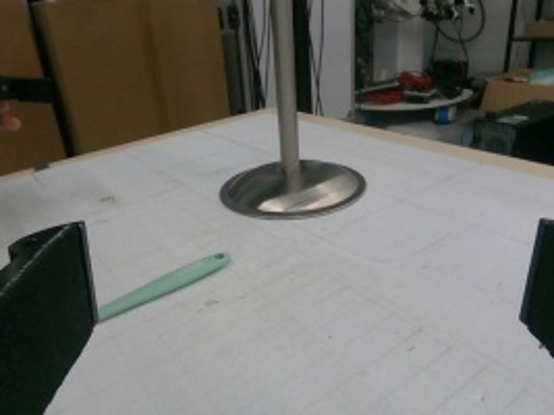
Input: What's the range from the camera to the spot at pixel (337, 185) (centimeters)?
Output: 44.0
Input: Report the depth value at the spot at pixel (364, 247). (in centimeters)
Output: 34.3
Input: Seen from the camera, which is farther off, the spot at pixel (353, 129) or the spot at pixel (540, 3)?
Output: spot at pixel (540, 3)
